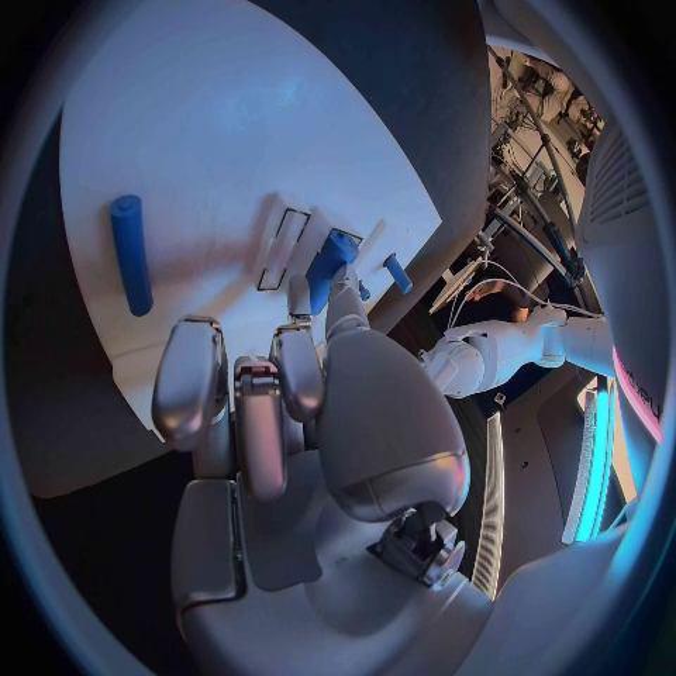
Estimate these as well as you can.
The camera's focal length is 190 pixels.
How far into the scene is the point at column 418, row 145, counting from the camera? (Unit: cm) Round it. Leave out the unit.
13
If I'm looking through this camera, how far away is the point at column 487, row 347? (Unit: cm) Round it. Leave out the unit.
28
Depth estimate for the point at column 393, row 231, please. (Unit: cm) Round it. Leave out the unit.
20
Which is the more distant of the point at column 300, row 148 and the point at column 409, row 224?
point at column 409, row 224
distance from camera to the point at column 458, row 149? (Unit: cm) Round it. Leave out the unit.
15
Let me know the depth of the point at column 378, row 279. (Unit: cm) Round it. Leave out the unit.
27
